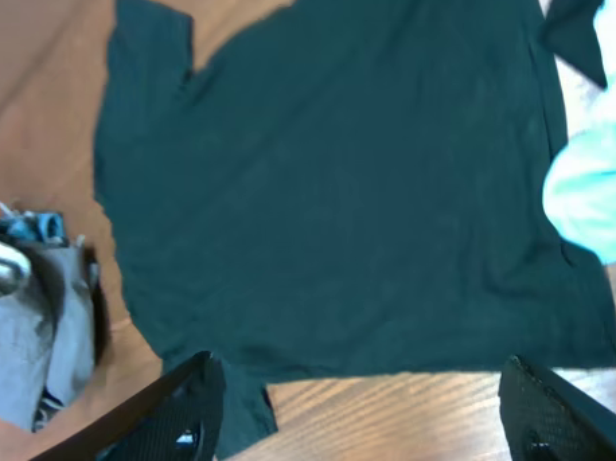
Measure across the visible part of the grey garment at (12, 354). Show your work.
True size ≈ 23.9 cm
Opposite edges: (12, 421), (14, 246)
Size in the image = √((14 - 12)² + (421 - 246)²) = 175 px
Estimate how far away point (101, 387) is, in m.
0.652
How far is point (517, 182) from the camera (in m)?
0.344
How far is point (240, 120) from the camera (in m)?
0.460
